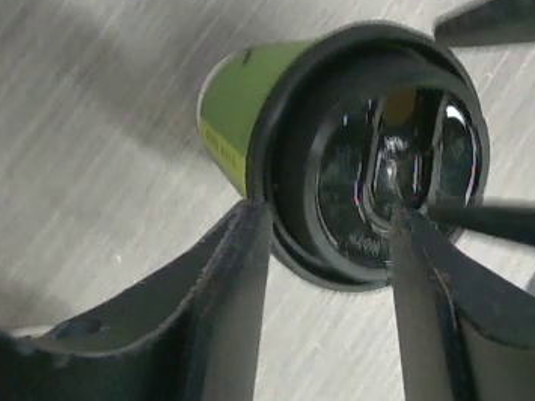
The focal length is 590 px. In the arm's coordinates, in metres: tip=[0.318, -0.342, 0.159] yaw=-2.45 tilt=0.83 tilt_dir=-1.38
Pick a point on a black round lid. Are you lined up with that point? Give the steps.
Black round lid: at (388, 131)
Spot straight below the gripper: (289, 190)
Gap right in the image: about 0.032 m
Gap up in the image: about 0.015 m
Image right, in the arm's axes = (cos(yaw), sin(yaw)) = (cos(-2.45), sin(-2.45)) = (-0.770, -0.638)
Image up, in the arm's axes = (-sin(yaw), cos(yaw)) = (0.638, -0.770)
Move = gap right * image right + gap up * image up = 0.032 * (-0.770, -0.638) + 0.015 * (0.638, -0.770) = (-0.015, -0.032) m
Goal = tip + move = (0.318, -0.342) + (-0.015, -0.032) = (0.303, -0.374) m
Distance to move = sqrt((-0.015)^2 + (-0.032)^2) = 0.035 m
Lined up (within 0.02 m)? 0.035 >= 0.02, so no
